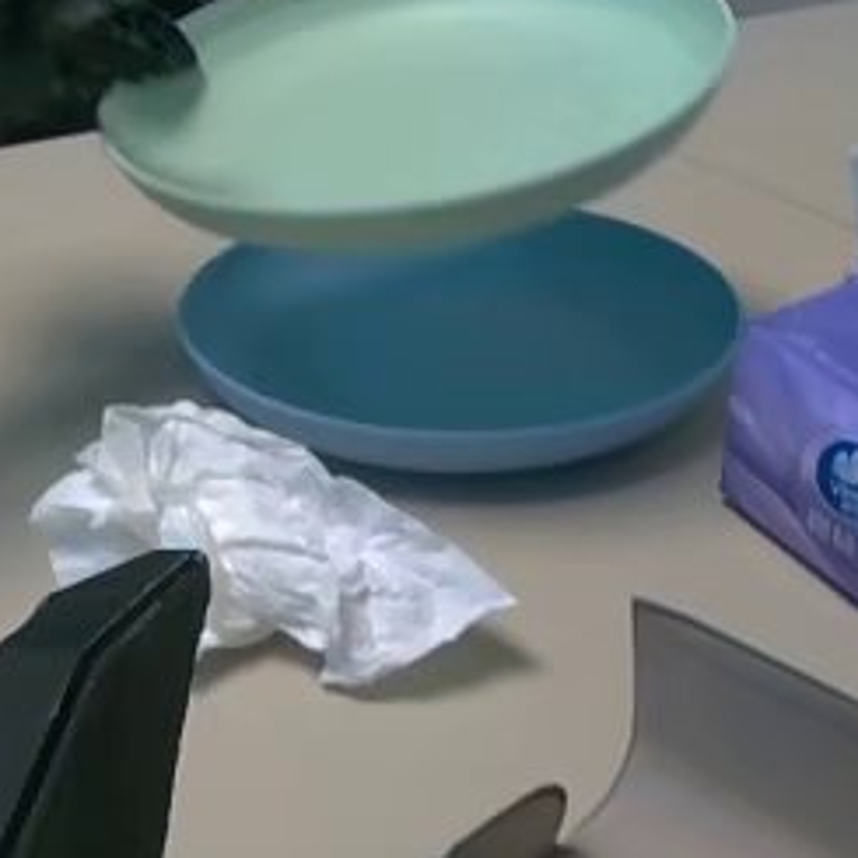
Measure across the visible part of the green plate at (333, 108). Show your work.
Actual span ≈ 18.5 cm
Edge pixels: (105, 141), (726, 53)
Apparent span = √((726 − 105)² + (141 − 53)²) = 627 px
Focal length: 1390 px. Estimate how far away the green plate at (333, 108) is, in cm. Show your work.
Depth = focal length × actual span ÷ apparent span = 1390 × 18.5 ÷ 627 = 41.0 cm
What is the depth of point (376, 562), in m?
0.334
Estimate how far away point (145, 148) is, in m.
0.417
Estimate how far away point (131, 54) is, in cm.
41.3
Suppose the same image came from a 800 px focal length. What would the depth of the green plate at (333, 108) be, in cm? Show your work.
Depth = focal length × actual span ÷ apparent span = 800 × 18.5 ÷ 627 = 23.6 cm
